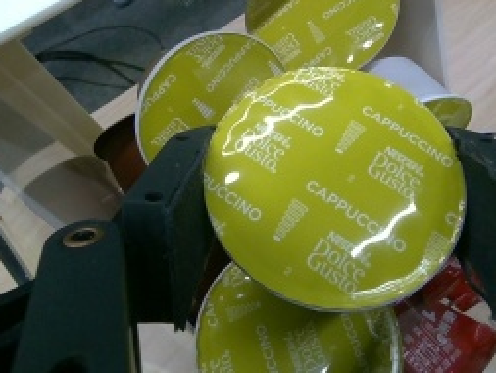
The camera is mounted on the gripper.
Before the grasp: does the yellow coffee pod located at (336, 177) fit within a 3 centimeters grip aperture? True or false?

False

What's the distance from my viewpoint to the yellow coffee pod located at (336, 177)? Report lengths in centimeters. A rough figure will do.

Depth: 8 centimeters.

